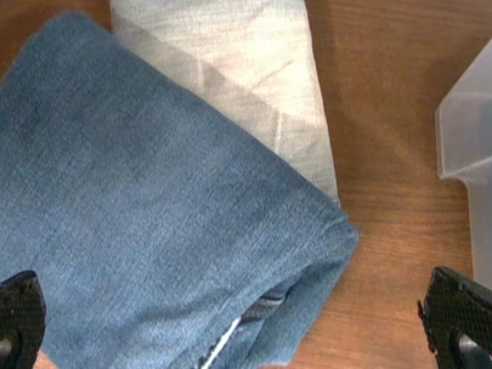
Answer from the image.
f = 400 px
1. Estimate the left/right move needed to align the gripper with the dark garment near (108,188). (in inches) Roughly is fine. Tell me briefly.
Roughly 3 inches left for the dark garment near (108,188).
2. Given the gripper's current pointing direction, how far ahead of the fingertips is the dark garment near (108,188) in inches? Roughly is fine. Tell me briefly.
5 inches from the fingertips.
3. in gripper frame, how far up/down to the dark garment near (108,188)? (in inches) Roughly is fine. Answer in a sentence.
The up/down offset of the dark garment near (108,188) from the tool axis, in the tool frame, is 2 inches down.
